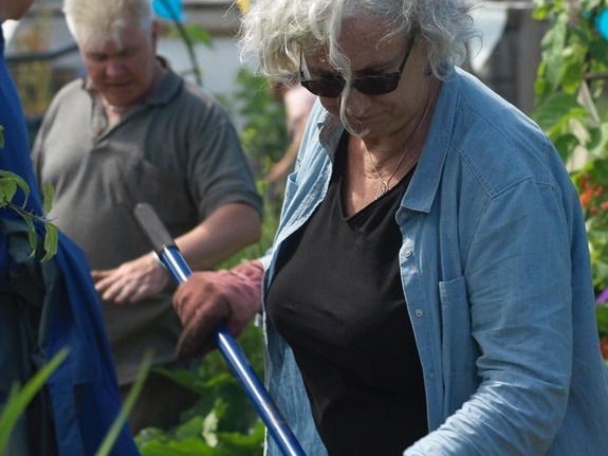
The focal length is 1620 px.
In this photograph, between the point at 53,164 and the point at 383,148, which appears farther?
the point at 53,164

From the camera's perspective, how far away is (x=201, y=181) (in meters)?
4.05

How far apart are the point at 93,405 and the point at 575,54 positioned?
1802mm

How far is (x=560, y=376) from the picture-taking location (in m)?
2.11

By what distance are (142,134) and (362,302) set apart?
188cm

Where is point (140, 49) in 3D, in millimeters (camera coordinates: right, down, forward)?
(-414, -452, 4094)

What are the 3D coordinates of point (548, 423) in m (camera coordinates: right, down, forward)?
(0.32, 0.25, 2.11)

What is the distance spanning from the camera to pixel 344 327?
2.33 m

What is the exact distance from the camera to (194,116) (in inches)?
162

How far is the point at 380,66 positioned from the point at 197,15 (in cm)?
1001

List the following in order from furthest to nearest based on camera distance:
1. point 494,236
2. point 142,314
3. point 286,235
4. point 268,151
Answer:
point 268,151, point 142,314, point 286,235, point 494,236

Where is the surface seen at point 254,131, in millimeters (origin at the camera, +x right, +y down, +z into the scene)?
(-228, -440, 7427)

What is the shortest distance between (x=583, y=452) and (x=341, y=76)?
620 millimetres

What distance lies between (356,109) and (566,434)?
0.53 meters

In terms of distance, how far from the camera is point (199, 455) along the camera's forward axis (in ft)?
12.9

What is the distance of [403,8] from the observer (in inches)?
86.4

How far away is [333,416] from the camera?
96.9 inches

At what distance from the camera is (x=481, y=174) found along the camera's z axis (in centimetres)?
219

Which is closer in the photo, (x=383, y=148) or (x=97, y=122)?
(x=383, y=148)

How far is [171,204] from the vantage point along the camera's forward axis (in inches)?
162

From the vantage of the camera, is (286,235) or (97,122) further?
(97,122)

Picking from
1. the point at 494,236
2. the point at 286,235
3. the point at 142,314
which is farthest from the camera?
the point at 142,314

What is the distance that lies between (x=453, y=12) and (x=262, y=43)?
27 centimetres
